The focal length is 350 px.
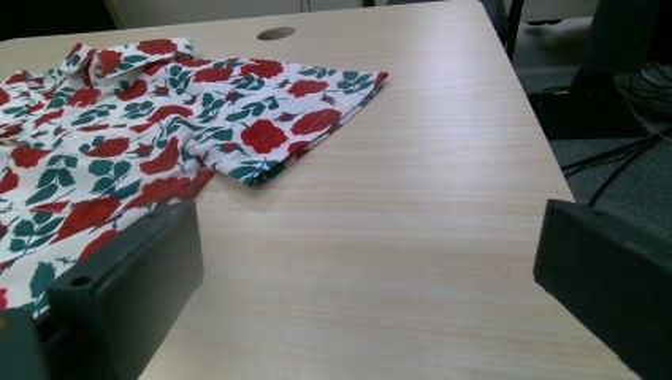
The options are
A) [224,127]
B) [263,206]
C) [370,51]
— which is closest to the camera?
[263,206]

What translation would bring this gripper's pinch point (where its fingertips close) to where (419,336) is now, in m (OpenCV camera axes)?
(0.023, 0.049, 0.016)

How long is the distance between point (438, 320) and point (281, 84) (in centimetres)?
24.0

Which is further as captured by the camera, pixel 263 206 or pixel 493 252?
pixel 263 206

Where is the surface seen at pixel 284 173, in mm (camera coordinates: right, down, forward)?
(-31, -10, 213)

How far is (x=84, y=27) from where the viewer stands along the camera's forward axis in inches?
50.57

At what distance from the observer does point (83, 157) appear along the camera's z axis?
0.767 ft

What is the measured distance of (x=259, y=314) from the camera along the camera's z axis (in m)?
0.143

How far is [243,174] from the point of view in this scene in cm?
20.0

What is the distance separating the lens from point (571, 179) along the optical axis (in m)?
1.068

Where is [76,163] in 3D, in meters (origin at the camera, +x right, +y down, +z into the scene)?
(-0.173, -0.017, 0.229)

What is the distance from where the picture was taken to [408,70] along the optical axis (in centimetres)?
30.3

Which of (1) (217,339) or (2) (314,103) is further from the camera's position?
(2) (314,103)

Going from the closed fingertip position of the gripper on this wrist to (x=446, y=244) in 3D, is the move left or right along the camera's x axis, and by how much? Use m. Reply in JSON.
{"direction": "right", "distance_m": 0.042}

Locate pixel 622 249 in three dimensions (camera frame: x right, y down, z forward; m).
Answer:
(0.057, 0.012, 0.068)

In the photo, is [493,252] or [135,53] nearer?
[493,252]

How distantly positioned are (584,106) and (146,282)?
4.931ft

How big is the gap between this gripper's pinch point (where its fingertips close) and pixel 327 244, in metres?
0.059

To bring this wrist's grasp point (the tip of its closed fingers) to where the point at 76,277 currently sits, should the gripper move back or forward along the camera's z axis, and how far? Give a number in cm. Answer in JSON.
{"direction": "back", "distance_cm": 5.5}

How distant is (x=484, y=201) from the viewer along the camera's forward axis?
0.574ft

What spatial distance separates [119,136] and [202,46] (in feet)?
0.699

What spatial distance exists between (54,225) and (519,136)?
0.924 ft

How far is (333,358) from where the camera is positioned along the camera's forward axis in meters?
0.126

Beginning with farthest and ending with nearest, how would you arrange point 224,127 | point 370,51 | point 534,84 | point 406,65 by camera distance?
point 534,84 → point 370,51 → point 406,65 → point 224,127

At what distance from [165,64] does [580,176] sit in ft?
3.920

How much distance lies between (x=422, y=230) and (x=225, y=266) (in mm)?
96

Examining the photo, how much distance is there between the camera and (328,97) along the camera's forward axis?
27.0 centimetres
